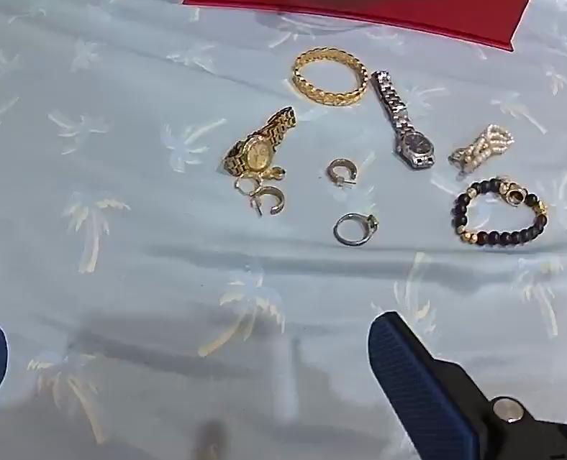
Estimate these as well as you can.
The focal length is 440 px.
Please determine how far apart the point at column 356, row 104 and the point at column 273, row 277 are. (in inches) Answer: 5.9
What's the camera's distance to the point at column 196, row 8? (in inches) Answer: 14.3
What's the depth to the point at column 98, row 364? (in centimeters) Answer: 19.3
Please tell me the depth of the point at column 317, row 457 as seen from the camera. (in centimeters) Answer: 18.2
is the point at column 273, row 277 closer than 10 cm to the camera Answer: no
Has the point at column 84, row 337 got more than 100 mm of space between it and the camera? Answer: yes
